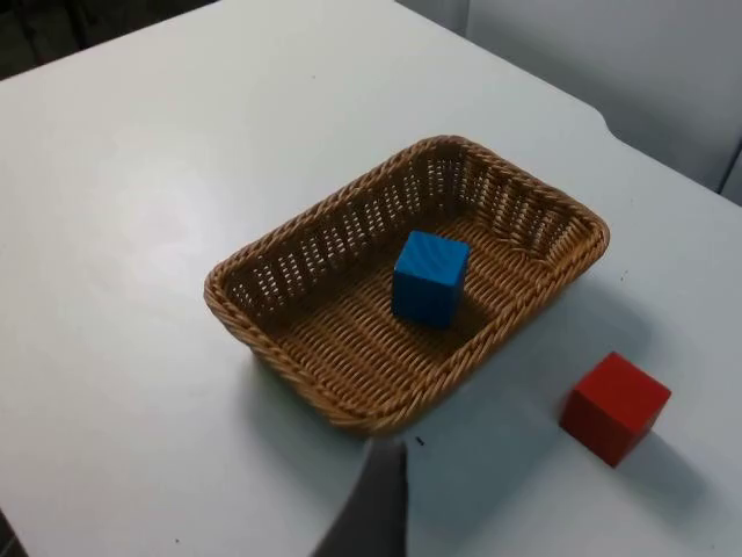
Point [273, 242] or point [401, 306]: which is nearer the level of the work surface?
It's point [401, 306].
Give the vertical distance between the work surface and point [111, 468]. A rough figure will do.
Its height is 0 inches.
